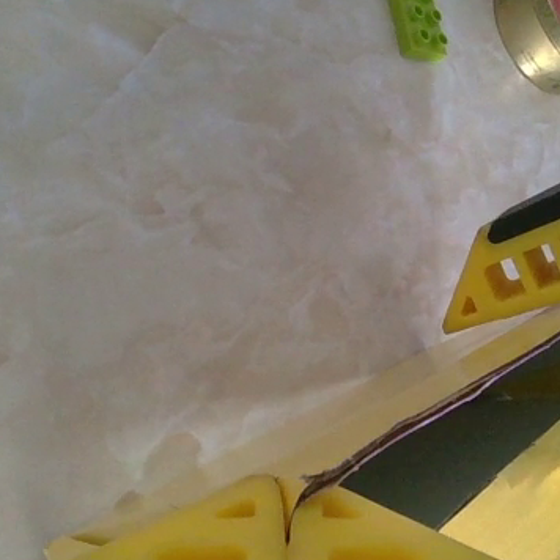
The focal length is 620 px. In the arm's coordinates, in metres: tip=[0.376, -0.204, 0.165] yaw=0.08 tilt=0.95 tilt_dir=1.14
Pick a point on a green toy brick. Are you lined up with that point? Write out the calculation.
Green toy brick: pixel (416, 18)
Where the gripper would land, going straight down: (43, 503)
Gap right in the image ≈ 0.174 m
Gap up in the image ≈ 0.276 m
Image right, in the arm's axes = (cos(yaw), sin(yaw)) = (cos(0.08), sin(0.08)) = (0.997, 0.080)
Image up, in the arm's axes = (-sin(yaw), cos(yaw)) = (-0.080, 0.997)
Move = gap right × image right + gap up × image up = 0.174 × (0.997, 0.080) + 0.276 × (-0.080, 0.997) = (0.151, 0.289) m
New position = tip + move = (0.376, -0.204) + (0.151, 0.289) = (0.527, 0.085) m
Length of the move = √(0.151² + 0.289²) = 0.326 m
Lined up (within 0.02 m)? 0.326 ≥ 0.02, so no
